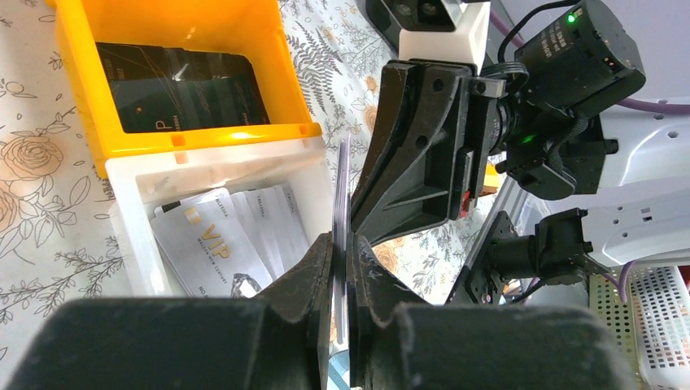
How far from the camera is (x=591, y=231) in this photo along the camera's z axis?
421 millimetres

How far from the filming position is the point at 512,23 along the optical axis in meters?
0.60

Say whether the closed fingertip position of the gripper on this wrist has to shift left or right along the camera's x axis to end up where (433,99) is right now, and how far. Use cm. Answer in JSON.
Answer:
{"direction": "right", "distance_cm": 5.2}

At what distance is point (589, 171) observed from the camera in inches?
11.13

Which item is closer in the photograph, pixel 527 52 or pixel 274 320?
pixel 274 320

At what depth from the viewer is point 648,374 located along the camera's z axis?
0.63 metres

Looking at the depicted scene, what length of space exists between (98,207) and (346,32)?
1.144ft

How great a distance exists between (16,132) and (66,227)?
0.06 meters

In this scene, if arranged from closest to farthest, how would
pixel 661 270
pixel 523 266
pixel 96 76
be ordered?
pixel 96 76, pixel 523 266, pixel 661 270

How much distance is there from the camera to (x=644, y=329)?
26.94 inches

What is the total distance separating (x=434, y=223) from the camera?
0.772 ft

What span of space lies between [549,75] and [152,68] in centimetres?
28.0

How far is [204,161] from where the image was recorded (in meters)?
0.20

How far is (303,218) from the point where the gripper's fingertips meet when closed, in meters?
0.18

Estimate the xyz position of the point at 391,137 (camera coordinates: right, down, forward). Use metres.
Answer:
(0.028, -0.038, 0.218)

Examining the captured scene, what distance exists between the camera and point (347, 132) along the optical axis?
40.1 centimetres

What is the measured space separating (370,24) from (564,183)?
34.0 cm

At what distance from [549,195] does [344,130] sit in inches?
8.52

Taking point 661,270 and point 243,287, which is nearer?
point 243,287

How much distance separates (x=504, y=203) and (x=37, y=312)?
2.084 ft

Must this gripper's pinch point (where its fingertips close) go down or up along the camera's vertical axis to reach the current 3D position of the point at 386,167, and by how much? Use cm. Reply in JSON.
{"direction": "up", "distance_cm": 3.7}

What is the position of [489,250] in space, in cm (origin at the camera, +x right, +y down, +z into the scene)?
(21.8, 7.9, 53.2)

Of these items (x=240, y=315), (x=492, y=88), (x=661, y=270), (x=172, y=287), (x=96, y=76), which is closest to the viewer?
(x=240, y=315)

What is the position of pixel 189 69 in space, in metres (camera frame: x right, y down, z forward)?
(-0.125, -0.103, 0.276)

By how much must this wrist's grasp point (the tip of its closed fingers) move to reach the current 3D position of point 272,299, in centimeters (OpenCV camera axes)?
(-1.4, 0.4, -7.1)

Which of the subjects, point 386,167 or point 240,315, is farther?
point 386,167

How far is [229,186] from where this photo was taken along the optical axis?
0.28 metres
